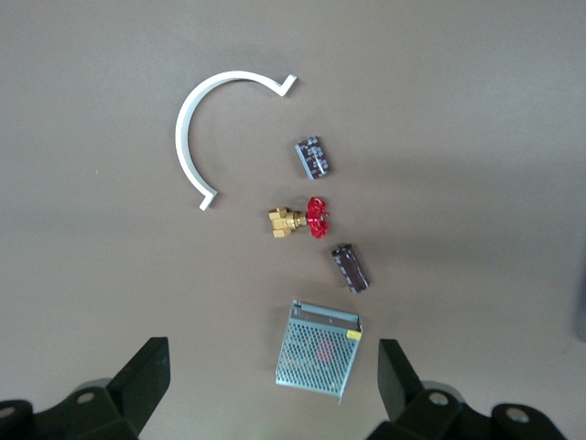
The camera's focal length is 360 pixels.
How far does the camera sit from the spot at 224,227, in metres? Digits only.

0.487

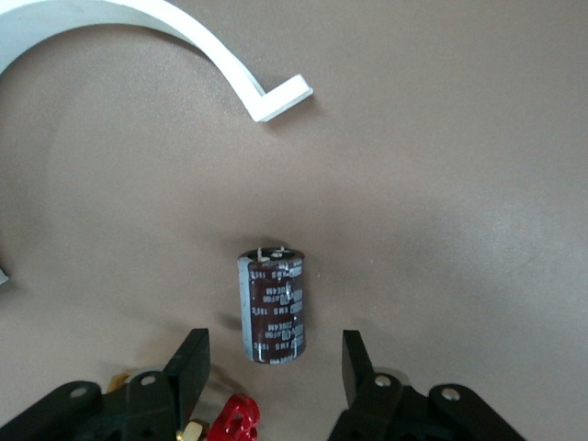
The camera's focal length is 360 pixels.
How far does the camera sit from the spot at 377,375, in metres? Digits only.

0.117

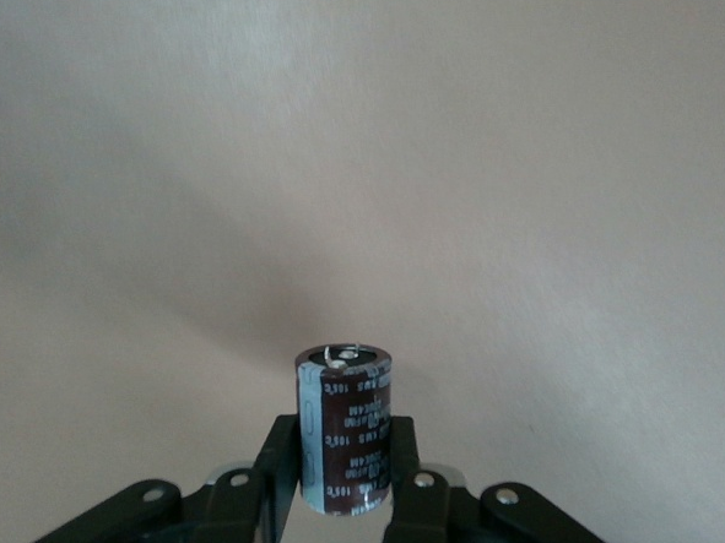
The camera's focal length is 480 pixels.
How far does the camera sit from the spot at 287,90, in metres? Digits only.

0.200

